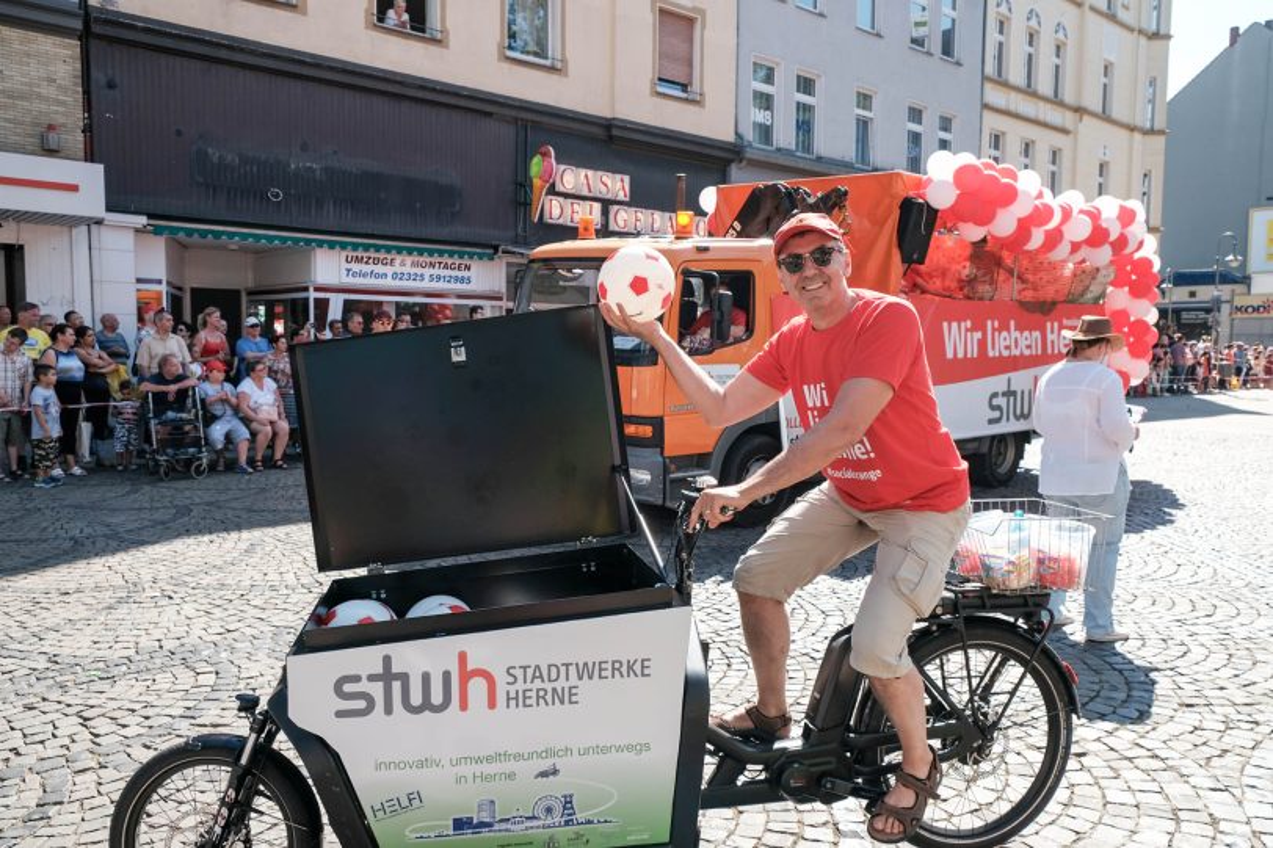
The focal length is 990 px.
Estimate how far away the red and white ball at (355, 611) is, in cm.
279.5
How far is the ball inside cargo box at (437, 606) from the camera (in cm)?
293.3
